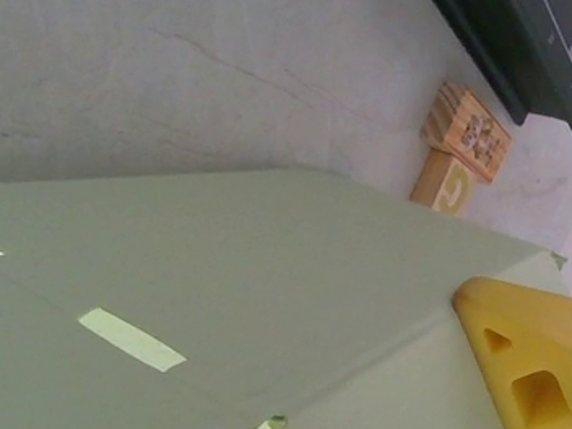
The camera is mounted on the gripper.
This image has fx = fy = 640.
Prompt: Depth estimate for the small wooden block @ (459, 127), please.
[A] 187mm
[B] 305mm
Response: B

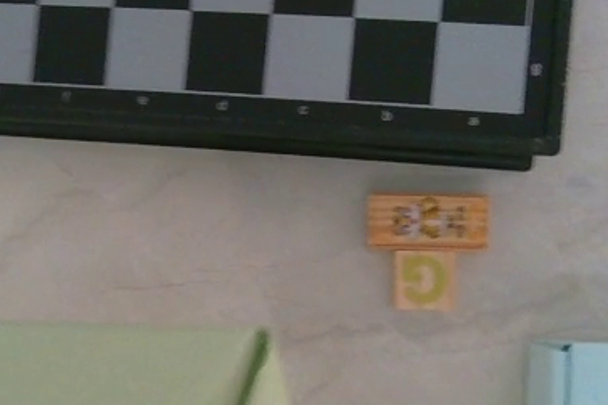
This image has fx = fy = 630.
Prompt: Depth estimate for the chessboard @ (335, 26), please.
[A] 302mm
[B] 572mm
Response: A

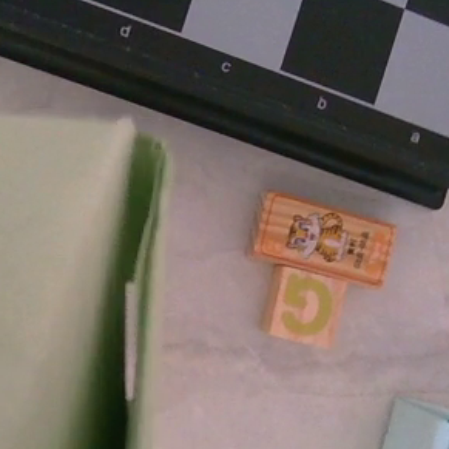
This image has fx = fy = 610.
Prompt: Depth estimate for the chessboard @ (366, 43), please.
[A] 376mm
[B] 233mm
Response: B

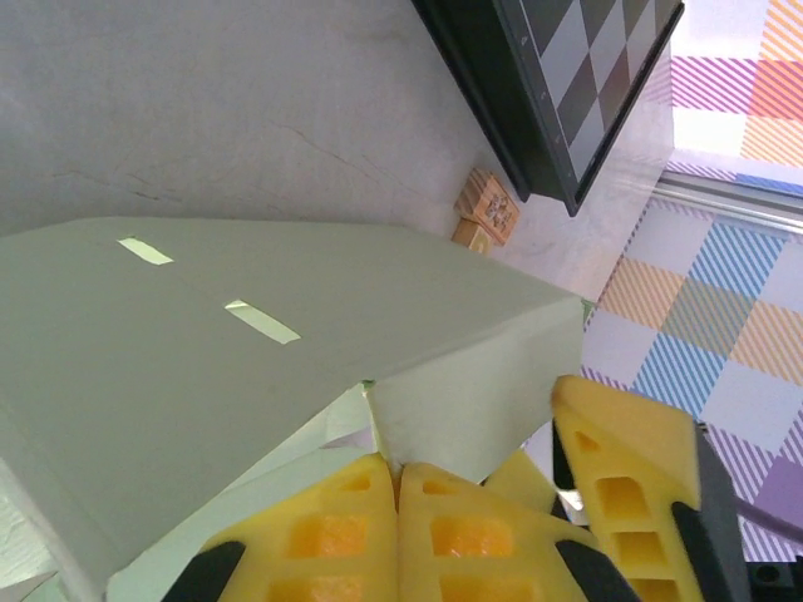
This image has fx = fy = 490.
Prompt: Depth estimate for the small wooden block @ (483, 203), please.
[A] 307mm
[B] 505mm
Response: A

